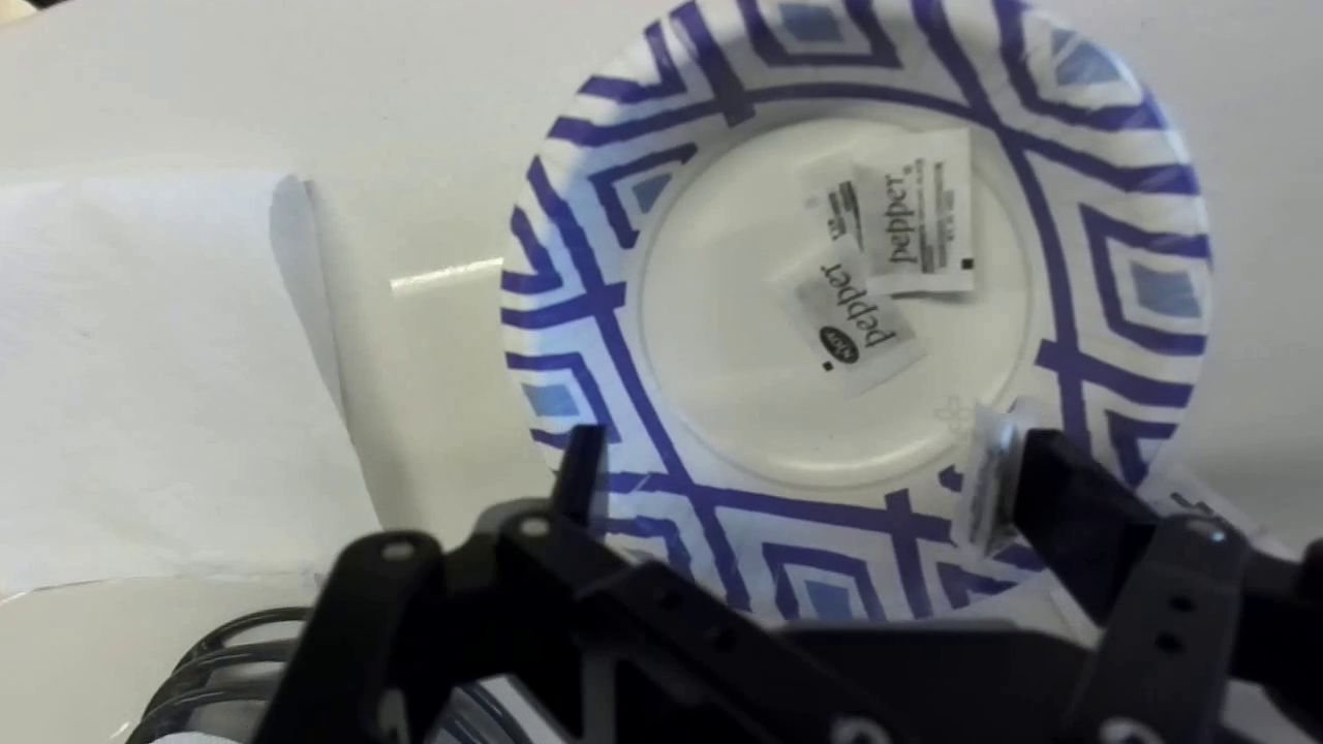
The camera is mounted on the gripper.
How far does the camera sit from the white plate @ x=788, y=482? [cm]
~21.0 cm
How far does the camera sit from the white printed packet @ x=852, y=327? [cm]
~19.5 cm
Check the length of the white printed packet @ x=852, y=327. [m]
~0.038 m
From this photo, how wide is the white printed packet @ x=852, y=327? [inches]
~0.9 in
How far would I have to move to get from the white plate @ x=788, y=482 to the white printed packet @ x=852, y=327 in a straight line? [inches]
~1.8 in
